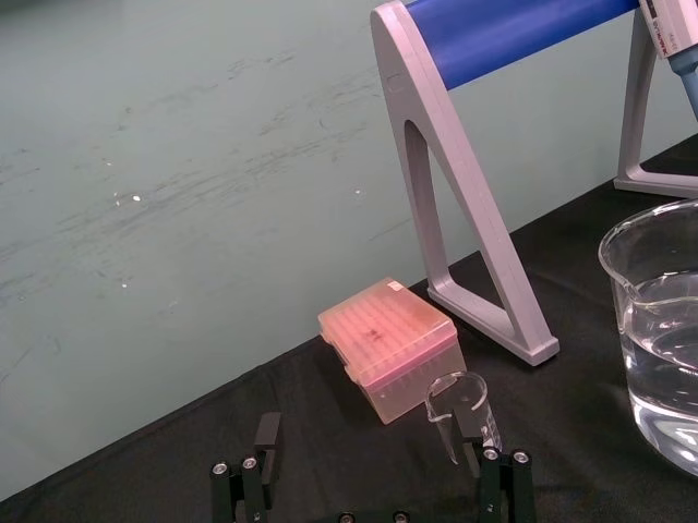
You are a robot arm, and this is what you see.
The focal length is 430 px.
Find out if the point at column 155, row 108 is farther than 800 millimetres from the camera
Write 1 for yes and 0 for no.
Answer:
0
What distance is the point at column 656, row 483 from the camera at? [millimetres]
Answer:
200 millimetres
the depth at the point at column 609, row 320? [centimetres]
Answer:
29.9 centimetres
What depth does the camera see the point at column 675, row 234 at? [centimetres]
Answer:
20.0 centimetres
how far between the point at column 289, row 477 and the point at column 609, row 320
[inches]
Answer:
9.6 inches
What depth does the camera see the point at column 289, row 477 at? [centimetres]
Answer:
29.0 centimetres
